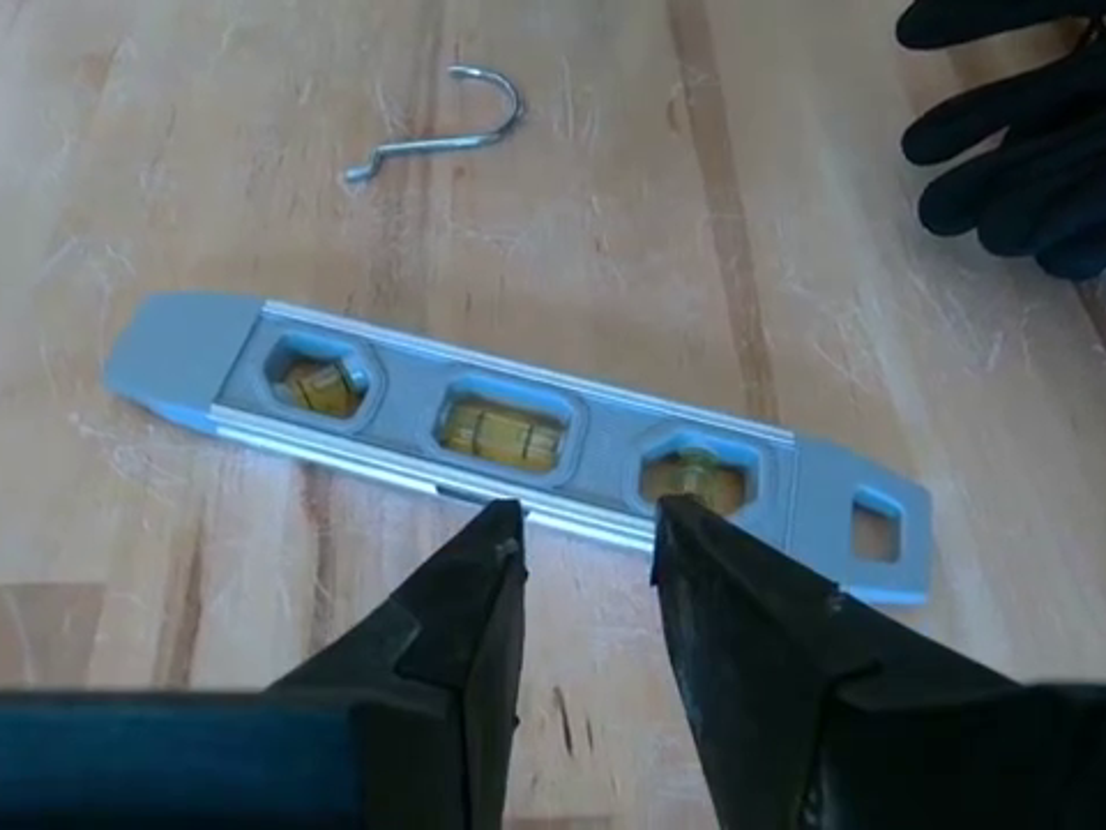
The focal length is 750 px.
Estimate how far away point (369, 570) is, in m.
0.194
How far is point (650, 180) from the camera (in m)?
0.263
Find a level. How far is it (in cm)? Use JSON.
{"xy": [517, 439], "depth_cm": 20.4}
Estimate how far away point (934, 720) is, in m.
0.048
